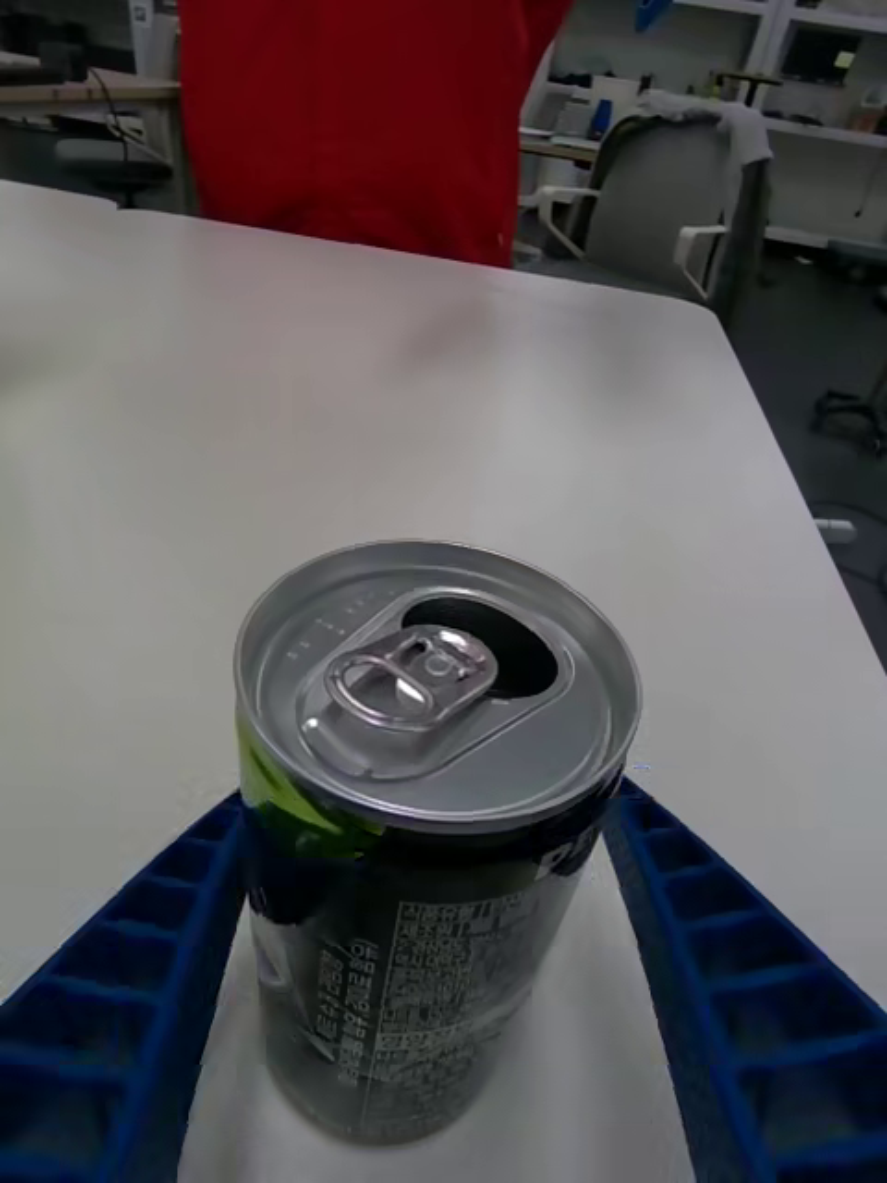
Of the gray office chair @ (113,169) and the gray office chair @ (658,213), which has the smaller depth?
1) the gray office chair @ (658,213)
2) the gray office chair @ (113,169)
1
